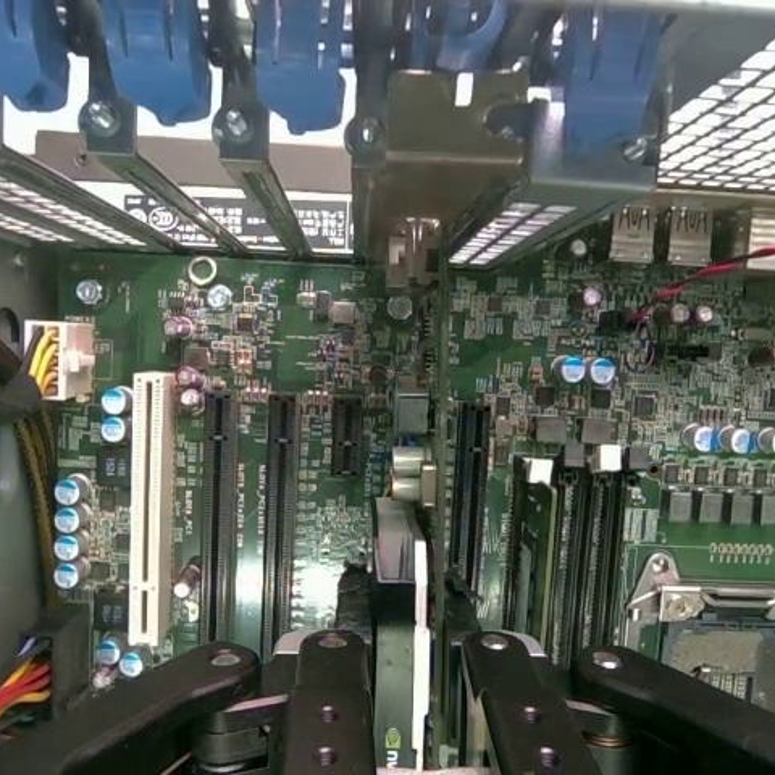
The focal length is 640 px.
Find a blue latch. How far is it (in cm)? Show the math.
Pixel: (291, 57)
Opposite edges: (255, 67), (339, 67)
Span in pixels = 339 - 255 = 84 px
Real span ~ 1.1 cm
Distance from the camera = focal length * real span / span in pixels = 640 * 1.1 / 84 = 8.4 cm
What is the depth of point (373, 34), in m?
0.087
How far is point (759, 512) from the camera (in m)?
0.210
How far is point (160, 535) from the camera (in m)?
0.200
